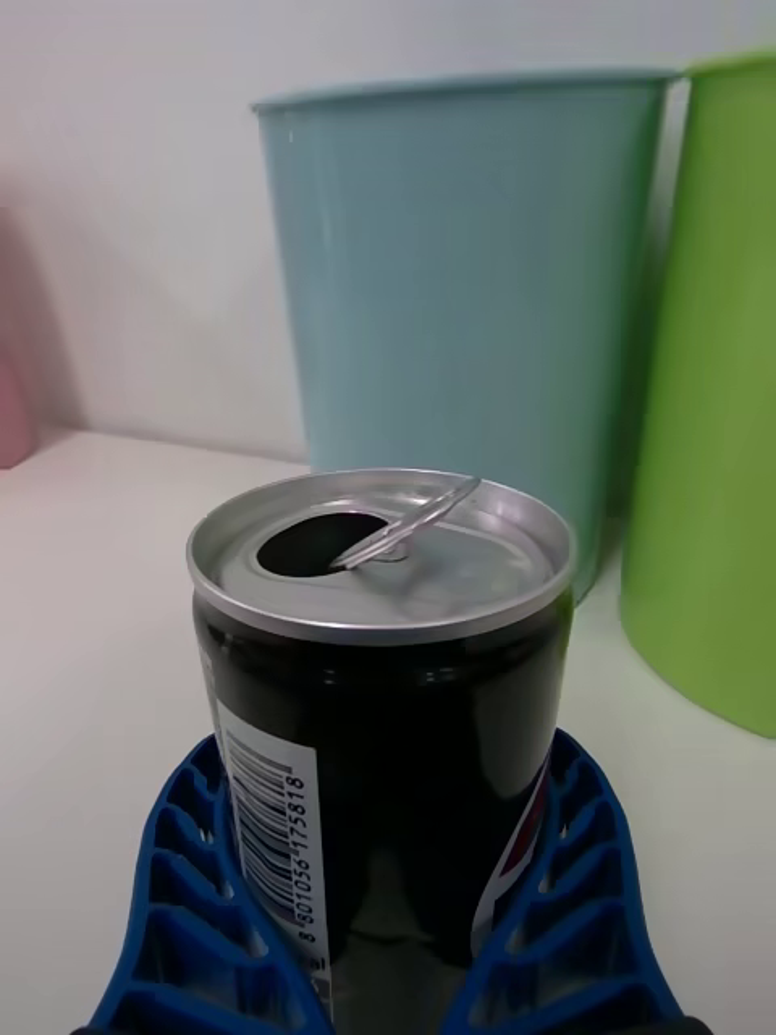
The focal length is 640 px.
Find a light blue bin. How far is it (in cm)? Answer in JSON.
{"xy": [484, 278], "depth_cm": 21.1}
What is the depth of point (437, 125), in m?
0.187
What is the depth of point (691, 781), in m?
0.227
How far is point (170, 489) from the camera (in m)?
0.453
